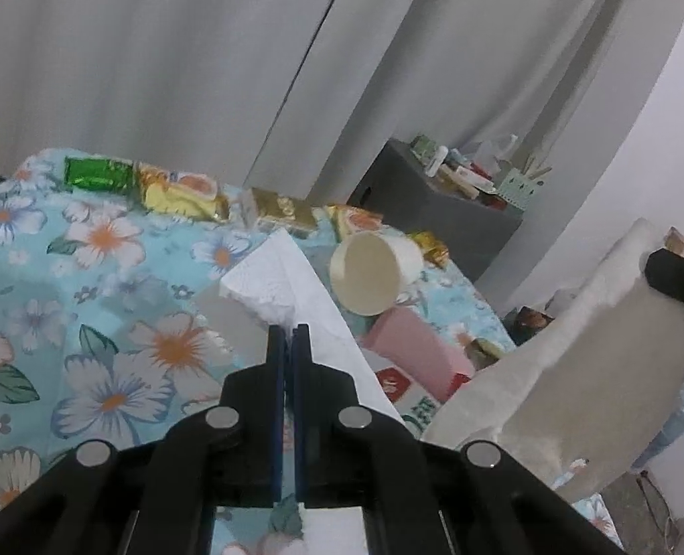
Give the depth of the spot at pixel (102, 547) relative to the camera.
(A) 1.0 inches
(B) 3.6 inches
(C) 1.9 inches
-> C
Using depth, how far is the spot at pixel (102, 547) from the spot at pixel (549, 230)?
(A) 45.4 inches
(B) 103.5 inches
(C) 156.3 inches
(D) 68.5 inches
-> D
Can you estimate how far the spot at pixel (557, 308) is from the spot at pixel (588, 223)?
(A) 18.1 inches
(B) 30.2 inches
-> A
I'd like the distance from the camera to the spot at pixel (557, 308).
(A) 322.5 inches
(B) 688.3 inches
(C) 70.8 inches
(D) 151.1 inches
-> C
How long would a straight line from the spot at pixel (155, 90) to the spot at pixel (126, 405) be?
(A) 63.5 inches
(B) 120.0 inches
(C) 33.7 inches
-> C
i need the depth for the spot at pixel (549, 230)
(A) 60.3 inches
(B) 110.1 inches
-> A
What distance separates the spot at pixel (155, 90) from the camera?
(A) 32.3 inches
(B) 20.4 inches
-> A
